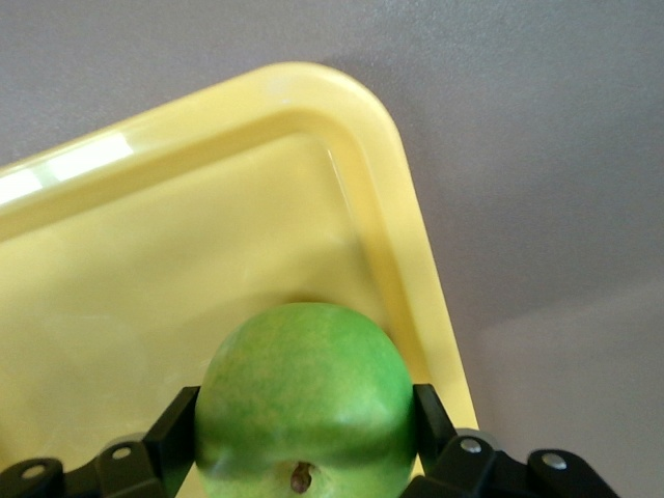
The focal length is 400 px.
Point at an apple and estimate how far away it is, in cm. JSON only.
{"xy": [307, 389], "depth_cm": 12.4}
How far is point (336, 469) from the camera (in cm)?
12.4
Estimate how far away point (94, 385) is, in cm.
19.9
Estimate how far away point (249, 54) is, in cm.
15.2
